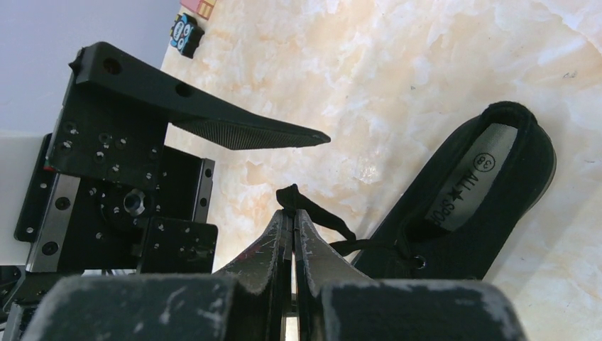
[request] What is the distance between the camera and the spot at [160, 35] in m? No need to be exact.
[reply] around 0.57 metres
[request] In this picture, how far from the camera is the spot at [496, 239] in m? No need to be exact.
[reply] around 0.17 metres
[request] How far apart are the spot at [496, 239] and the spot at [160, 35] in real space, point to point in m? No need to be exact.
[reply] around 0.62 metres
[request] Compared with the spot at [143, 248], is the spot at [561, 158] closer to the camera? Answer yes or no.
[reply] no
